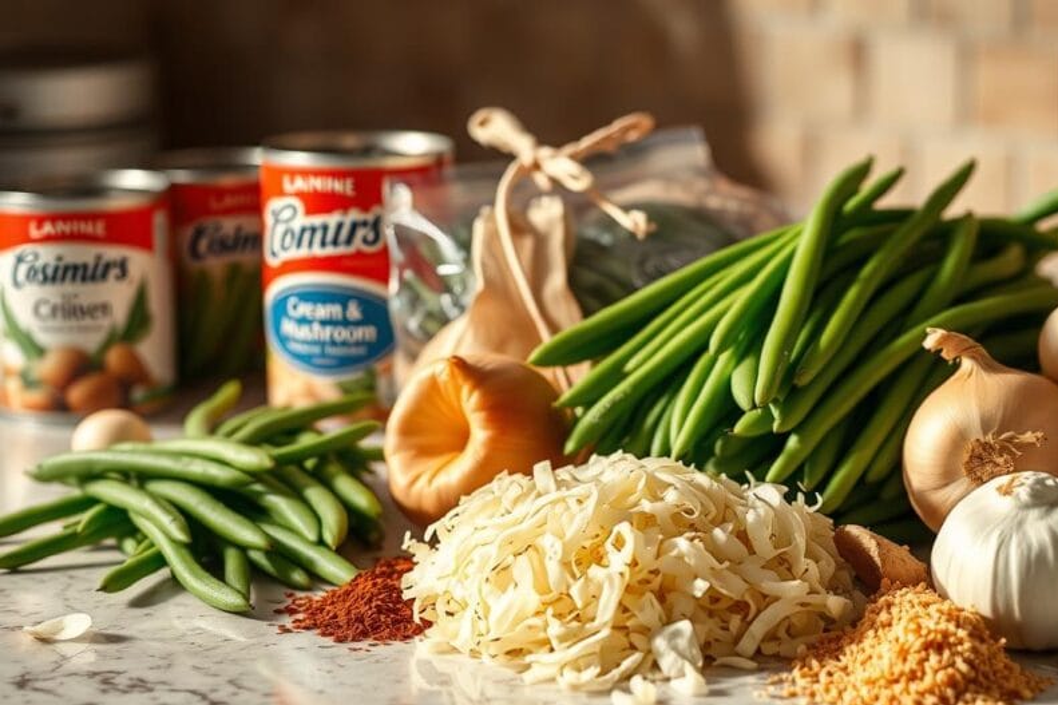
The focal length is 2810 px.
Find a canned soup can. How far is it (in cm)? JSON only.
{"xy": [333, 257], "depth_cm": 115.1}
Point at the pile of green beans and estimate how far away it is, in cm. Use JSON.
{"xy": [805, 344], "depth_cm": 98.6}
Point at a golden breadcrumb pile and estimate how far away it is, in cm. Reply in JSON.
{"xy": [912, 666], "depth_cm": 85.8}
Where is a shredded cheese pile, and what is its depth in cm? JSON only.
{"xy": [629, 573], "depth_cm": 88.7}
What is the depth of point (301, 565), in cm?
99.3
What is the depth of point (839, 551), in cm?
94.7
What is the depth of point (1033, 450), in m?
0.933
